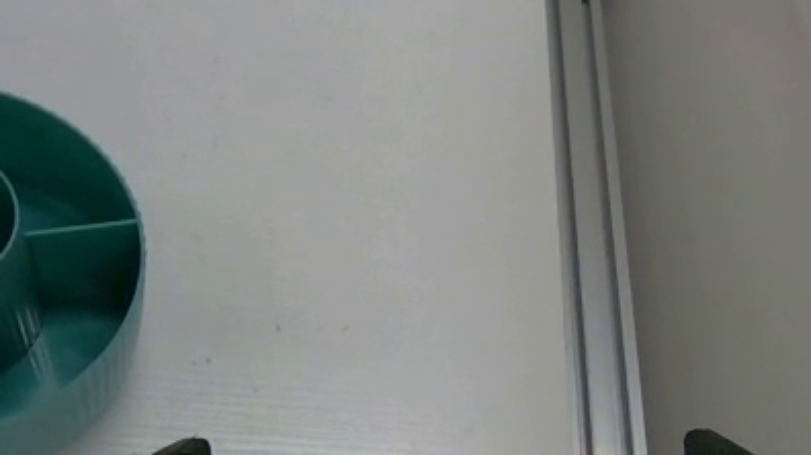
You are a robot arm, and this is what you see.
In which direction, left or right, would the aluminium rail at (x=594, y=363) travel across the frame if it were taken away from the middle?
Options: left | right
Answer: right
To reach the bowl at (x=105, y=363) from the image centre, should the gripper move towards or away from the image's left edge?
Options: away from | towards
Answer: towards
Which half of a non-mirrored copy of this photo contains the part of the bowl at (x=105, y=363), left or right?
Options: right | left
Answer: left
